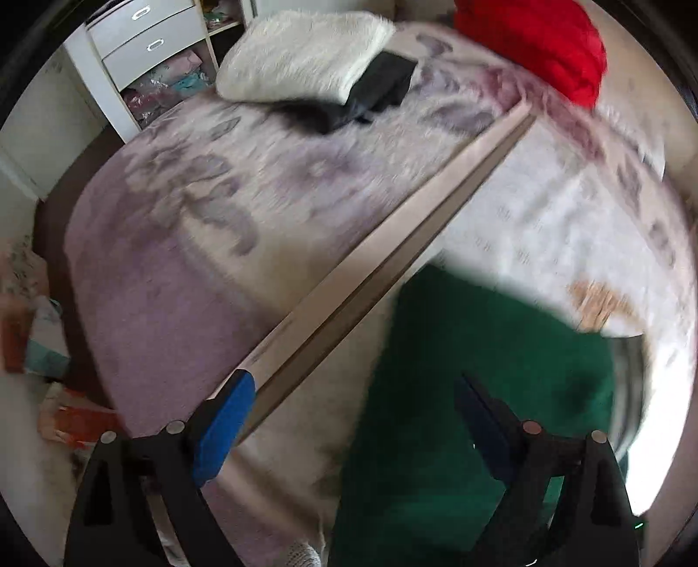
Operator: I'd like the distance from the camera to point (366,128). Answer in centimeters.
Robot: 35.0 cm.
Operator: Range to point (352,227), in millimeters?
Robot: 292 mm.
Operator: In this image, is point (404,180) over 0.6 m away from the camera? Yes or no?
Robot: No.
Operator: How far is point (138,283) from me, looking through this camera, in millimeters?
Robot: 266 mm.
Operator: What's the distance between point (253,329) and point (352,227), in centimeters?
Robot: 15.1 cm.
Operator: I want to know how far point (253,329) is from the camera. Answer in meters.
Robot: 0.258 m.
